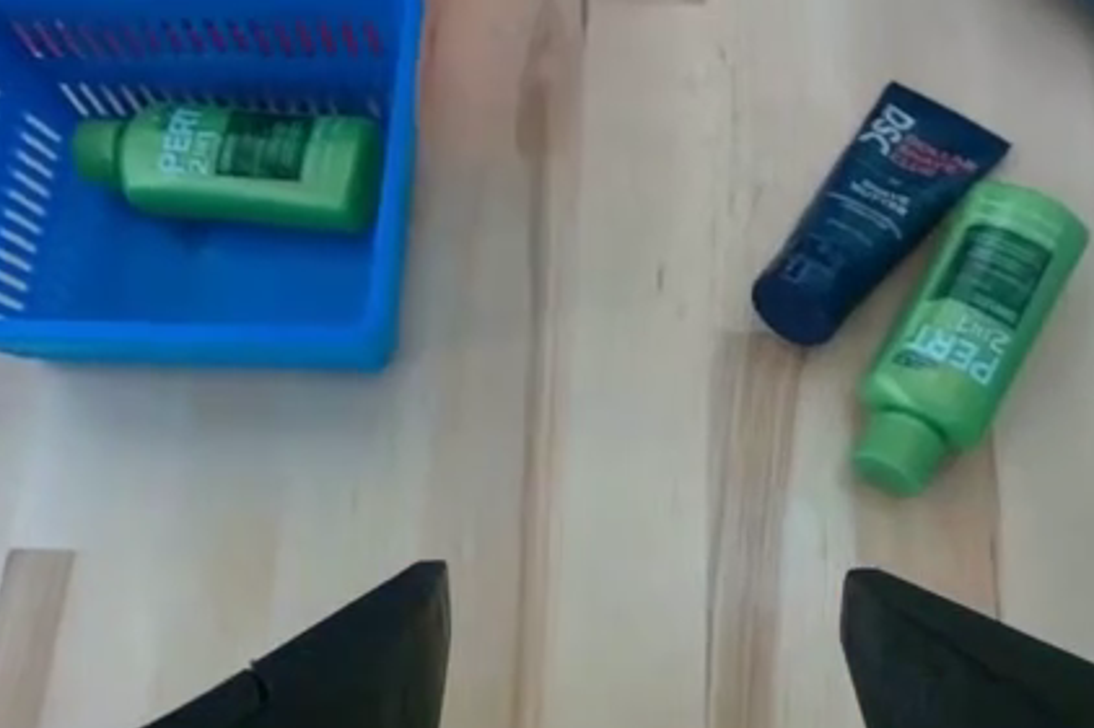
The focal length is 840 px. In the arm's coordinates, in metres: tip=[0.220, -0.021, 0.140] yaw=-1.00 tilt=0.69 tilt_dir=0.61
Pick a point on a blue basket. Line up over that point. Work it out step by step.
Blue basket: pixel (3, 255)
Going straight down, the gripper lands at: (627, 684)
Offset right in the picture ~ -0.203 m
Offset up in the picture ~ 0.136 m
Picture right, in the arm's axes = (cos(yaw), sin(yaw)) = (cos(-1.00), sin(-1.00)) = (0.540, -0.841)
Picture up, in the arm's axes = (-sin(yaw), cos(yaw)) = (0.841, 0.540)
Move = offset right * picture right + offset up * picture up = -0.203 * (0.540, -0.841) + 0.136 * (0.841, 0.540) = (0.005, 0.244) m
New position = tip + move = (0.220, -0.021) + (0.005, 0.244) = (0.225, 0.223) m
Length of the move = sqrt(0.005**2 + 0.244**2) = 0.244 m
Lined up before moving (within 0.02 m)? 0.244 >= 0.02, so no
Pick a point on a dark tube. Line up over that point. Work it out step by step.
Dark tube: pixel (919, 156)
Going straight down, the gripper lands at: (627, 684)
Offset right in the picture ~ 0.096 m
Offset up in the picture ~ 0.161 m
Picture right, in the arm's axes = (cos(yaw), sin(yaw)) = (cos(-1.00), sin(-1.00)) = (0.540, -0.841)
Picture up, in the arm's axes = (-sin(yaw), cos(yaw)) = (0.841, 0.540)
Move = offset right * picture right + offset up * picture up = 0.096 * (0.540, -0.841) + 0.161 * (0.841, 0.540) = (0.187, 0.006) m
New position = tip + move = (0.220, -0.021) + (0.187, 0.006) = (0.407, -0.015) m
Length of the move = sqrt(0.187**2 + 0.006**2) = 0.187 m
Lined up before moving (within 0.02 m)? 0.187 >= 0.02, so no
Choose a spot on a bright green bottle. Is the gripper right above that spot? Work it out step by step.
Bright green bottle: pixel (221, 164)
Going straight down, the gripper lands at: (627, 684)
Offset right in the picture ~ -0.127 m
Offset up in the picture ~ 0.159 m
Picture right, in the arm's axes = (cos(yaw), sin(yaw)) = (cos(-1.00), sin(-1.00)) = (0.540, -0.841)
Picture up, in the arm's axes = (-sin(yaw), cos(yaw)) = (0.841, 0.540)
Move = offset right * picture right + offset up * picture up = -0.127 * (0.540, -0.841) + 0.159 * (0.841, 0.540) = (0.065, 0.193) m
New position = tip + move = (0.220, -0.021) + (0.065, 0.193) = (0.285, 0.172) m
Length of the move = sqrt(0.065**2 + 0.193**2) = 0.204 m
Lined up (within 0.02 m)? 0.204 >= 0.02, so no
